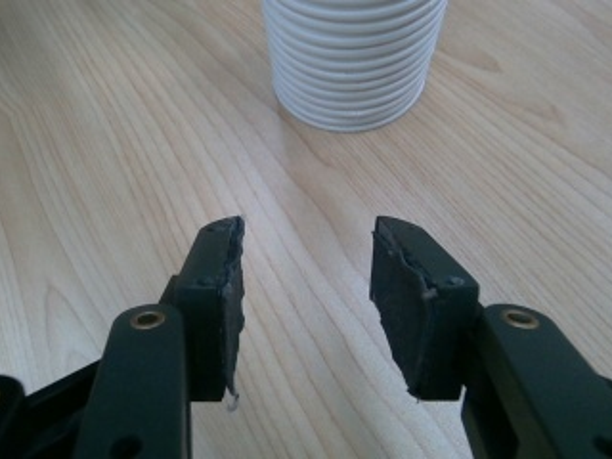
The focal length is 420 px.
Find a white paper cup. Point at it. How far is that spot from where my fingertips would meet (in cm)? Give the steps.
Where the fingertips would meet: at (307, 253), depth ≈ 11.2 cm
White paper cup: at (352, 46), depth ≈ 14.6 cm
Forward = object depth - fingertip depth = 14.6 - 11.2 = 3.4 cm
Right of the fingertips ≈ 1.9 cm
Down from the fingertips ≈ -7.1 cm
Distance = sqrt(forward^2 + right^2 + down^2) = sqrt(3.4^2 + 1.9^2 + (-7.1)^2) = 8.1 cm
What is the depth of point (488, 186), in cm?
16.9
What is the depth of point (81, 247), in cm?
17.9
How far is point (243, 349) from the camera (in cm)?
15.3
